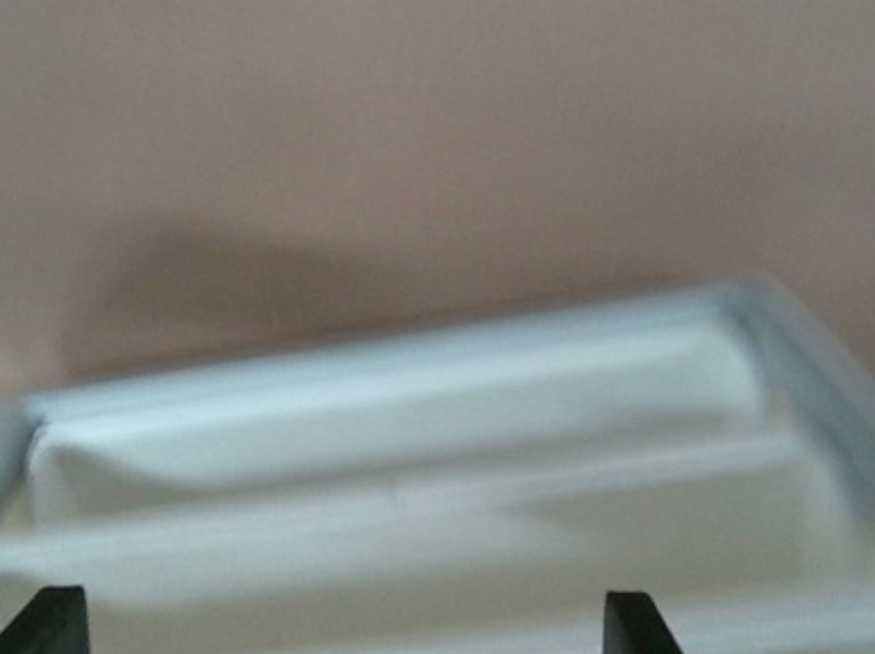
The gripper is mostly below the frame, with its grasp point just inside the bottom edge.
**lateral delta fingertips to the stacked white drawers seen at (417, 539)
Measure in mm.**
right 15 millimeters

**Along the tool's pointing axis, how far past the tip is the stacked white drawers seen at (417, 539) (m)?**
about 0.085 meters

